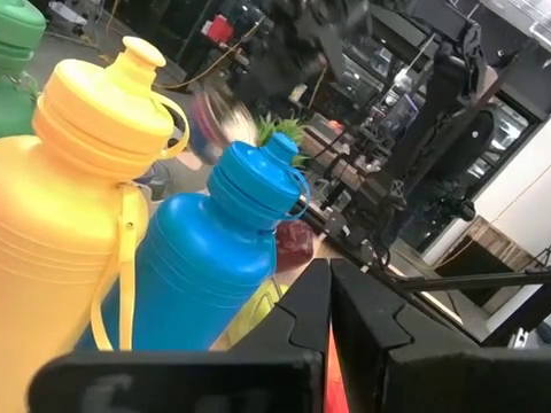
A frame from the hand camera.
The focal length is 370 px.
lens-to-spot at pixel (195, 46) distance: 4.77 meters
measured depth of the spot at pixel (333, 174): 2.01 meters
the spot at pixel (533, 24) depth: 3.92 meters
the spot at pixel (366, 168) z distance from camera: 2.07 meters
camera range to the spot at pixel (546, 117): 4.19 meters
